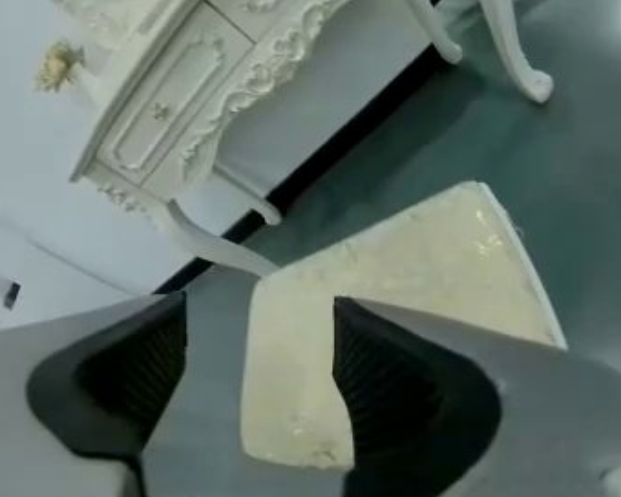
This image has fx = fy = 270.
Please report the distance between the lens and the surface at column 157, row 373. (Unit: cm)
8.1 centimeters

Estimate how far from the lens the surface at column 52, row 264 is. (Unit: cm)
113.9 centimeters

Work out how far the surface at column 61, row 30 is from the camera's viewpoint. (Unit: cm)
45.2 centimeters

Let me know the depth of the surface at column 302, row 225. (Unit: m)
1.098 meters

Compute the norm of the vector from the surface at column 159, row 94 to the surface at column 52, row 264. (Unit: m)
1.397 meters

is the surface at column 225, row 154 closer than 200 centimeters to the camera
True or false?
True

